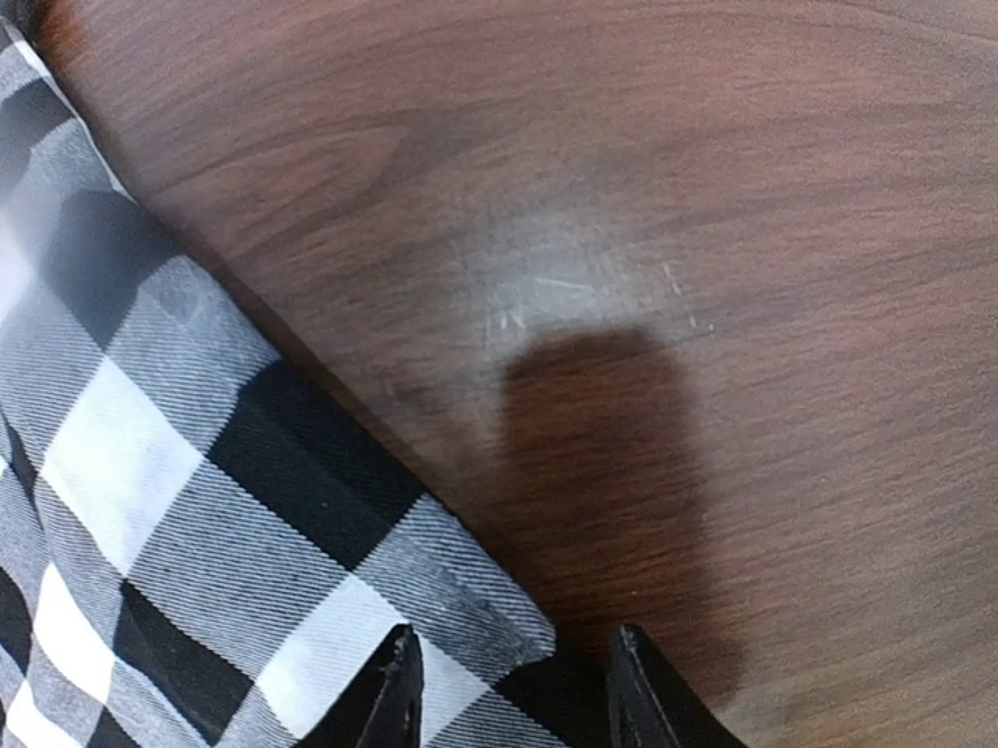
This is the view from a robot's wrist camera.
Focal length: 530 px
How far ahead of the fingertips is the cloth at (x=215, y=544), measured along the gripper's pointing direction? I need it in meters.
About 0.012 meters along the axis.
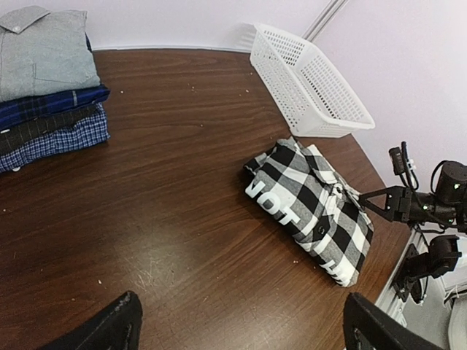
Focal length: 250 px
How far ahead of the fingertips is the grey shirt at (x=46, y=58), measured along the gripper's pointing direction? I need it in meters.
About 0.176 meters along the axis.
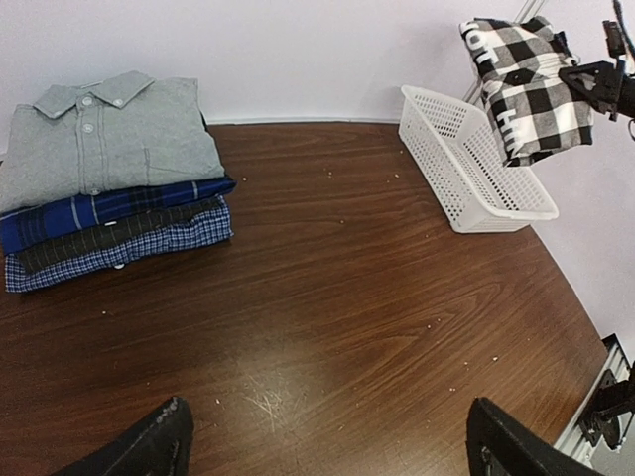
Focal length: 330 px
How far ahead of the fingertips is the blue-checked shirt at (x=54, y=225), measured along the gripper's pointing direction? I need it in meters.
About 0.170 meters along the axis.
